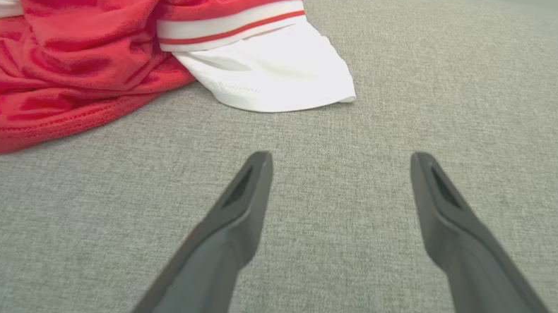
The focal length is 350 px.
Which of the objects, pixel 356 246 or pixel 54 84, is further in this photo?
pixel 54 84

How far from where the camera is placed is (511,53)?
0.253 metres

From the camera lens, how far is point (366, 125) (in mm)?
194

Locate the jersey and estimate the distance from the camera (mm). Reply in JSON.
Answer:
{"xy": [89, 21], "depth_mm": 188}

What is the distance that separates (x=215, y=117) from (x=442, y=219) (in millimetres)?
148

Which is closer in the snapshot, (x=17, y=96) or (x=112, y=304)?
(x=112, y=304)

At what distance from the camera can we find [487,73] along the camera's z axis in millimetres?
231

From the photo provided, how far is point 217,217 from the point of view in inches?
3.18

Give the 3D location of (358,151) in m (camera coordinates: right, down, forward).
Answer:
(0.043, -0.003, 0.184)

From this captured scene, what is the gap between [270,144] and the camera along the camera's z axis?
0.186 m

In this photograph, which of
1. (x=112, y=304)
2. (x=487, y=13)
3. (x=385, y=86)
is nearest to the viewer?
(x=112, y=304)

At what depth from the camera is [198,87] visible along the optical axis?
21.2 centimetres

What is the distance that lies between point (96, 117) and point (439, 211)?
0.175 metres

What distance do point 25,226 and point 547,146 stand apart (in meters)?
0.275

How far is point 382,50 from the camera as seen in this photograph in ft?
0.799

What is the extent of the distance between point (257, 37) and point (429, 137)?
119 millimetres

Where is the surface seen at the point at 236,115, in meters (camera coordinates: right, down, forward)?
(-0.023, -0.023, 0.198)

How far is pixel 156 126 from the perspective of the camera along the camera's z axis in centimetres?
19.4
